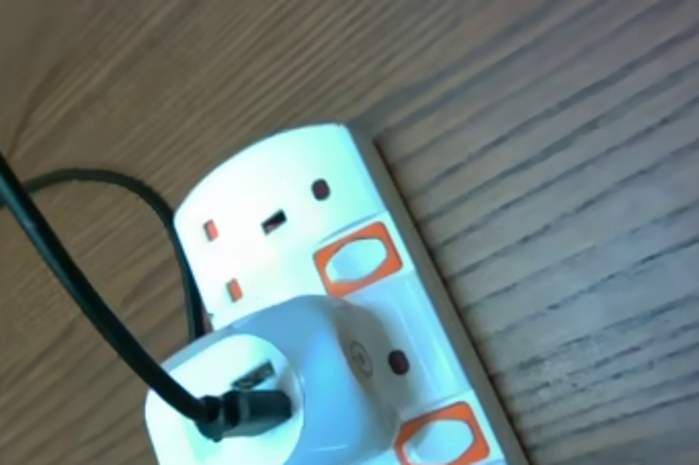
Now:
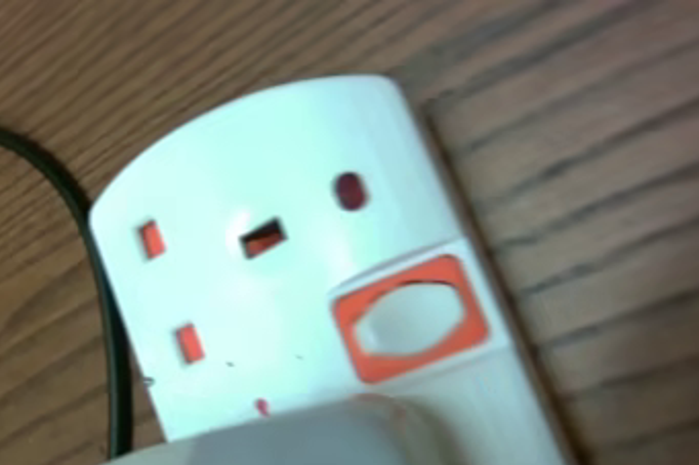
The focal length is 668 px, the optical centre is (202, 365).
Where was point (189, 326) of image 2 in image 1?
[234, 280]
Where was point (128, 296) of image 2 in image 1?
[198, 266]
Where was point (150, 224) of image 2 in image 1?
[210, 222]
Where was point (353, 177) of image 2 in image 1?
[322, 181]
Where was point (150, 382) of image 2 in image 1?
[212, 315]
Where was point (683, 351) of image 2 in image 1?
[527, 271]
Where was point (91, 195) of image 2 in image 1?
[174, 209]
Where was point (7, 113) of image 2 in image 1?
[120, 163]
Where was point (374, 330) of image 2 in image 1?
[336, 268]
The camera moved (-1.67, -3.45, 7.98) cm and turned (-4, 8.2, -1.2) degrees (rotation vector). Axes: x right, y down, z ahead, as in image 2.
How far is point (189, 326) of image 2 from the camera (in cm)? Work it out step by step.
In image 1: (234, 280)
Lens distortion: small
Corrected for the turn = (234, 280) rotated by (4, -8.2, 1.2) degrees = (140, 231)
Shift in y = 231 - 326 = -95 px
Pixels from centre = 231 - 365 = -134 px
Depth = (focal length · move down - pixels from centre · move ahead) / shift = (668 · (-3.45) - (-134) · 7.98) / (-95) = (-2304.6 - (-1069.32)) / (-95) = -1235.28 / (-95) = 13.0 cm
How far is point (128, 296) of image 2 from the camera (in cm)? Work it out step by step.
In image 1: (198, 266)
Lens distortion: small
Corrected for the turn = (198, 266) rotated by (4, -8.2, 1.2) degrees = (104, 215)
Shift in y = 215 - 296 = -81 px
Pixels from centre = 215 - 365 = -150 px
Depth = (focal length · move down - pixels from centre · move ahead) / shift = (668 · (-3.45) - (-150) · 7.98) / (-81) = (-2304.6 - (-1197)) / (-81) = -1107.6 / (-81) = 13.7 cm
